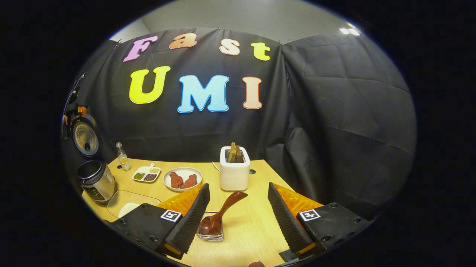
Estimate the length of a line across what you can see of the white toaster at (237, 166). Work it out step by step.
Real size ~ 11.3 cm
Edges: (220, 166), (249, 167)
Size in pixels = sqrt((249 - 220)**2 + (167 - 166)**2) = 29 px
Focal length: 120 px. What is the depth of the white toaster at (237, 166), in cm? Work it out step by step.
Depth = focal length * real size / size in pixels = 120 * 11.3 / 29 = 46.8 cm
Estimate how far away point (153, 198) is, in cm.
33.8
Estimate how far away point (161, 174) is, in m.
0.533
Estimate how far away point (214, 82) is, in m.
0.775
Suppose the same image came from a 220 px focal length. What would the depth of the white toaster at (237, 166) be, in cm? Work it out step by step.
Depth = focal length * real size / size in pixels = 220 * 11.3 / 29 = 85.7 cm
